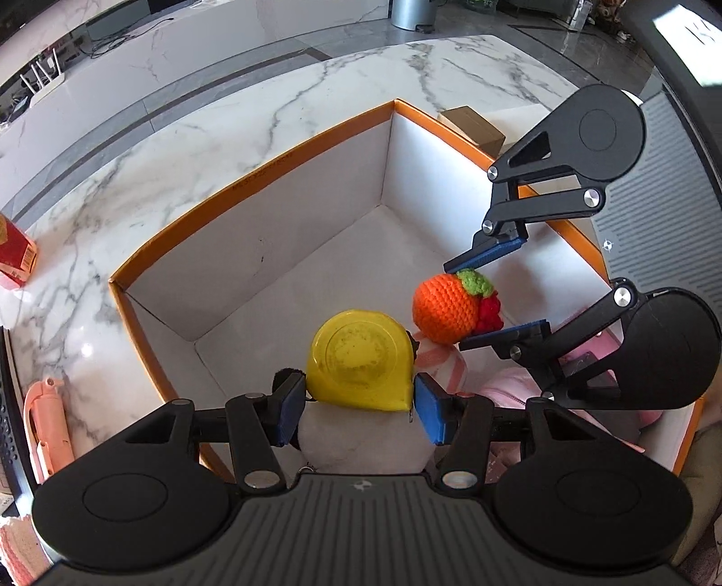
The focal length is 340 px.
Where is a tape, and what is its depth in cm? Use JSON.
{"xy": [361, 361], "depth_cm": 15.2}
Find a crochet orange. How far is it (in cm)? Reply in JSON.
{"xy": [445, 309], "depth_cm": 17.1}
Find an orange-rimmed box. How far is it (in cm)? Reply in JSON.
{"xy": [253, 178], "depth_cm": 17.0}
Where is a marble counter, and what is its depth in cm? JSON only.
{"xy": [181, 149], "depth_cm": 34.0}
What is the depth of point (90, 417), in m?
0.211
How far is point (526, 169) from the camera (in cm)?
12.7
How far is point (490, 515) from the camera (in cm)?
4.7
